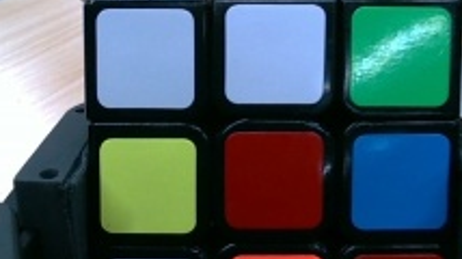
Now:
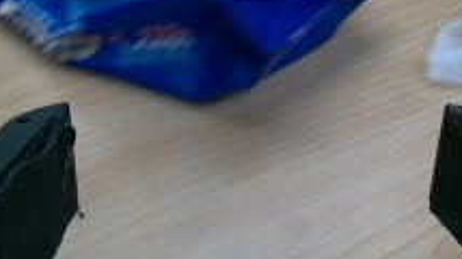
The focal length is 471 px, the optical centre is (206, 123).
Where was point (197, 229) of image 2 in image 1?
out of view
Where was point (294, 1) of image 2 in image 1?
out of view
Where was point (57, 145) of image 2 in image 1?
on the gripper
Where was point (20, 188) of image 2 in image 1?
on the gripper
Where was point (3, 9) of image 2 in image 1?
out of view
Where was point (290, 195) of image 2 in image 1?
out of view
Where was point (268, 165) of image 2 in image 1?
out of view
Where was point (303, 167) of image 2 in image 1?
out of view
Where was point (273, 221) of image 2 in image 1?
out of view
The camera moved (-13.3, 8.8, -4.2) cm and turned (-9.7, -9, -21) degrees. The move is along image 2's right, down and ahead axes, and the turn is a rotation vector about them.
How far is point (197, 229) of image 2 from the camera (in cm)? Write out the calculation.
Same point in image 1: out of view, so can't triangulate
Depth by eye ≈ 15.4 cm
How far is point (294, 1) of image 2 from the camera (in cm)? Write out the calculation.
Same point in image 1: out of view, so can't triangulate
Depth by eye ≈ 18.2 cm
